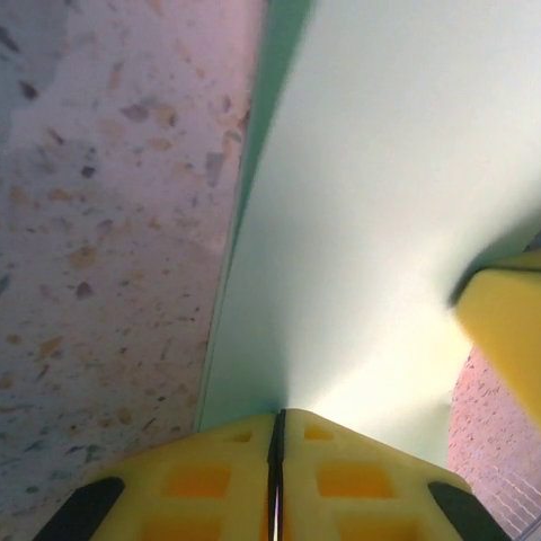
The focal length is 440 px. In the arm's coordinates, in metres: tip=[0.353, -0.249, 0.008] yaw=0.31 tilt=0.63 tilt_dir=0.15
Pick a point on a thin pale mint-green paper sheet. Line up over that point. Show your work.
Thin pale mint-green paper sheet: at (434, 126)
Where the gripper would land: (273, 429)
Offset right in the picture ≈ 0.035 m
Offset up in the picture ≈ 0.058 m
Picture right, in the arm's axes = (cos(yaw), sin(yaw)) = (cos(0.31), sin(0.31)) = (0.952, 0.305)
Picture up, in the arm's axes = (-sin(yaw), cos(yaw)) = (-0.305, 0.952)
Move = offset right · picture right + offset up · picture up = 0.035 · (0.952, 0.305) + 0.058 · (-0.305, 0.952) = (0.016, 0.066) m
New position = tip + move = (0.353, -0.249) + (0.016, 0.066) = (0.369, -0.183) m
Length of the move = √(0.016² + 0.066²) = 0.068 m
Lined up to begin with (within 0.02 m)? 0.068 ≥ 0.02, so no
